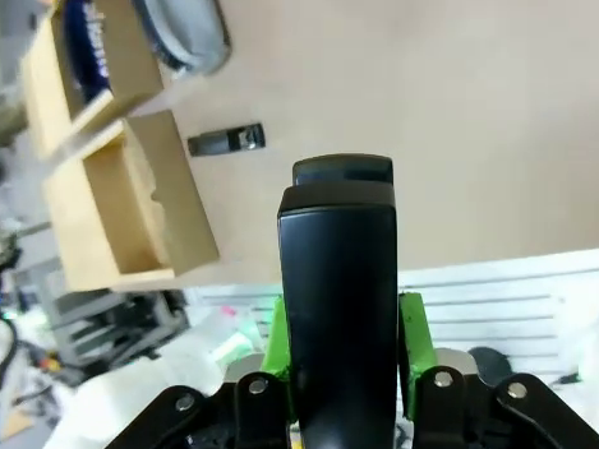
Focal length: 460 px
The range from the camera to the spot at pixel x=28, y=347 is 215 cm.
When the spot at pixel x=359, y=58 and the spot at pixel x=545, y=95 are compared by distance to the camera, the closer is the spot at pixel x=545, y=95.
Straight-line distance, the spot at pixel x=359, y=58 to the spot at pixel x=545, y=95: 19 cm.
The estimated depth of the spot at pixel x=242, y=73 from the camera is 57 cm.
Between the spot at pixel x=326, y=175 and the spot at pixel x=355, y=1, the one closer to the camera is the spot at pixel x=326, y=175.
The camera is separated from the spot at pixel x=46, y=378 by 220 cm.
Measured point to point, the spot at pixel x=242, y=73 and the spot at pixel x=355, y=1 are 19 cm apart.
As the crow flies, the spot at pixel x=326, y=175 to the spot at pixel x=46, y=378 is 264 cm.
